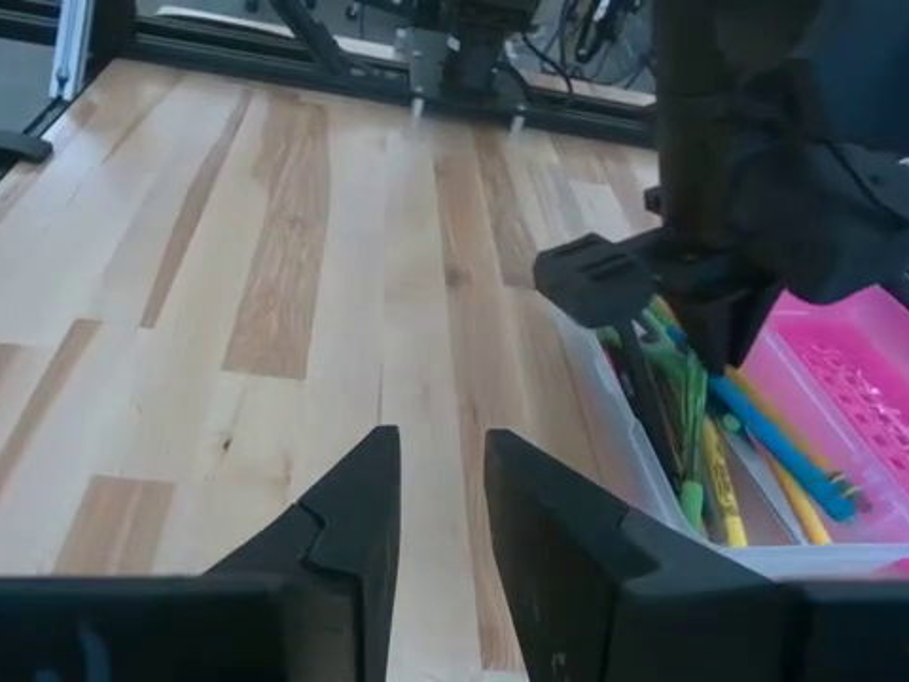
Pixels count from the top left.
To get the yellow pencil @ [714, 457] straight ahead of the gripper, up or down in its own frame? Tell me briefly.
It's down in the gripper's frame.
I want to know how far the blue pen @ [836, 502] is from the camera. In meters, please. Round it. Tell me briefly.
The depth is 0.32 m.
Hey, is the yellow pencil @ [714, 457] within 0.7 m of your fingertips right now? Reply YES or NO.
YES.
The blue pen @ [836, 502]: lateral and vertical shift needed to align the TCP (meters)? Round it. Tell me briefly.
You'd go 0.23 m right and 0.13 m down.
